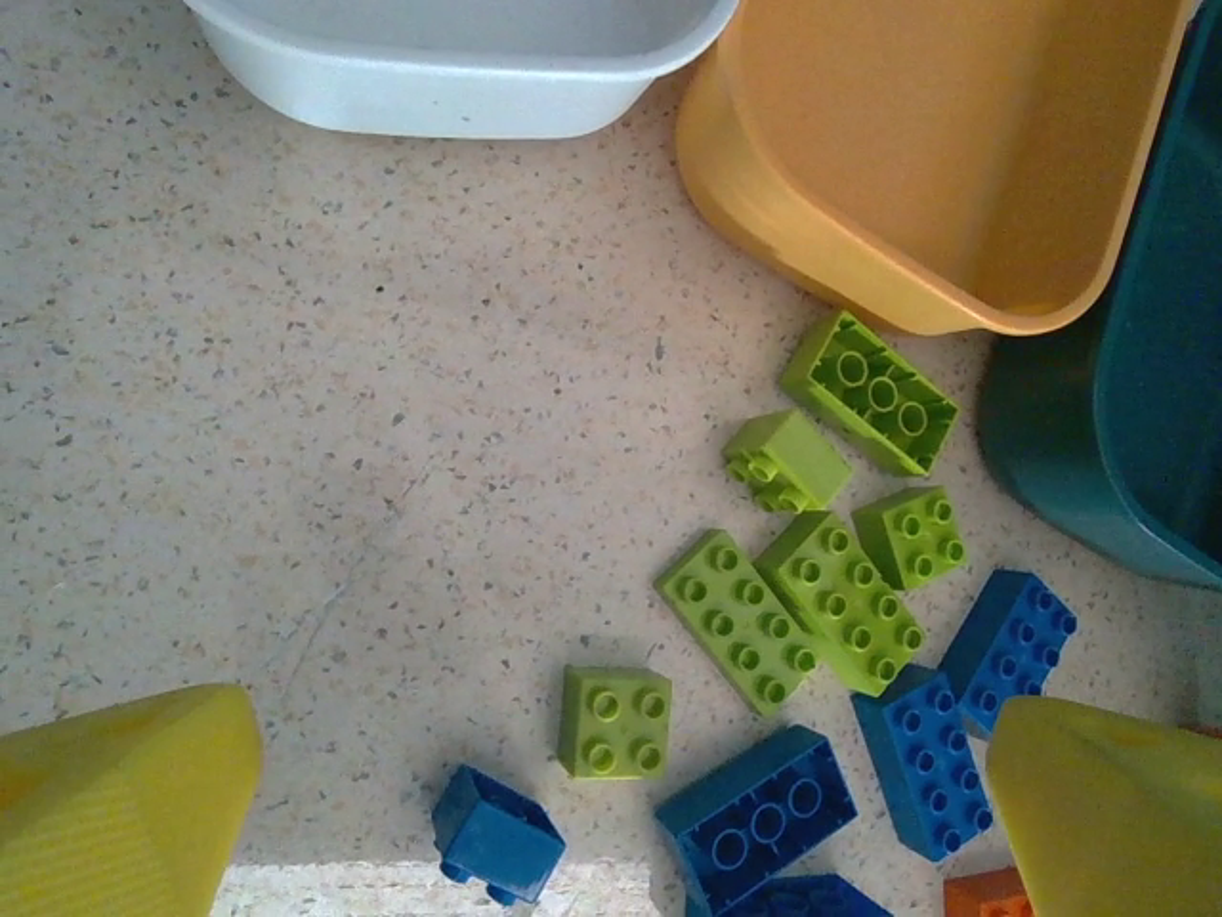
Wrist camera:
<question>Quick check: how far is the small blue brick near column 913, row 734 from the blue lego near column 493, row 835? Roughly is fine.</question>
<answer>about 16 centimeters</answer>
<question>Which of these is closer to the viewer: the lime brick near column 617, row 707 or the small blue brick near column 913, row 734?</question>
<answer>the lime brick</answer>
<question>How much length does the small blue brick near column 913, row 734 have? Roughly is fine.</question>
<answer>about 7 centimeters</answer>
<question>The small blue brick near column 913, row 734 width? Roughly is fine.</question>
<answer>about 4 centimeters</answer>
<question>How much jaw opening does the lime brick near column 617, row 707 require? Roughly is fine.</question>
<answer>about 3 centimeters</answer>
